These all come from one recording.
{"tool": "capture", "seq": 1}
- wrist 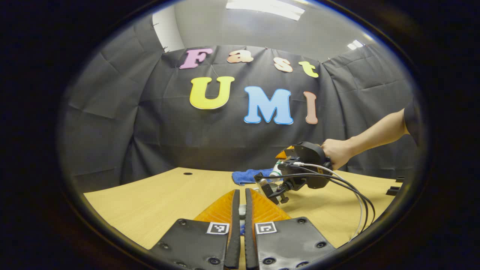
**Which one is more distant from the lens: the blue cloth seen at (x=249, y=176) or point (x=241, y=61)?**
point (x=241, y=61)

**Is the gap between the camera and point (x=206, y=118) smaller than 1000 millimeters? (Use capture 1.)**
Yes

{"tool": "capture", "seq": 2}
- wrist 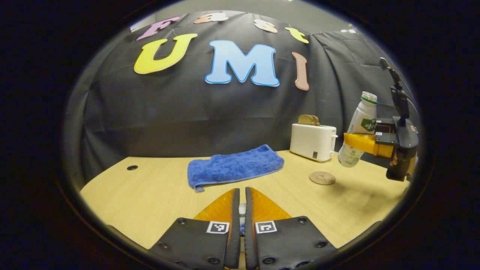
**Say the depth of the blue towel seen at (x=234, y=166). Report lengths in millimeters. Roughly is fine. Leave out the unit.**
386

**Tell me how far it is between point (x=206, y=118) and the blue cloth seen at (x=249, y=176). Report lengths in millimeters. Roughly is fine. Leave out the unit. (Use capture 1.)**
532

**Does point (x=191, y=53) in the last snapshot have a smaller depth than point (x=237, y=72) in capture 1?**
Yes

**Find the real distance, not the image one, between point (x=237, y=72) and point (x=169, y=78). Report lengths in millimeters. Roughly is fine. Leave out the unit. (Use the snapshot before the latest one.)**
586

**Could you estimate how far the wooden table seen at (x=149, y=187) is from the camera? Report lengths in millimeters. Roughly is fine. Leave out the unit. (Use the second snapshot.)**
246

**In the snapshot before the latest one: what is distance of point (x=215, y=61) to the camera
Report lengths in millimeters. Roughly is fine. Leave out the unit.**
869

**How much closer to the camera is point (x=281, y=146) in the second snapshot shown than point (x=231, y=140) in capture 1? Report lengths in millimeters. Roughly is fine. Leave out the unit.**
182

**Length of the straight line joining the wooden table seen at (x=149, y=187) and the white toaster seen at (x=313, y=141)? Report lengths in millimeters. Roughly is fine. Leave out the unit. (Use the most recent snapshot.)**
633

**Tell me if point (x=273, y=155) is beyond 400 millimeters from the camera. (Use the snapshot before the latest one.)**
Yes

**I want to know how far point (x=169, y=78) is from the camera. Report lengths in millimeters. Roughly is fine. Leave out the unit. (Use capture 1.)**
772

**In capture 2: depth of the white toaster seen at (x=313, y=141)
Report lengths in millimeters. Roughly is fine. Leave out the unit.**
459

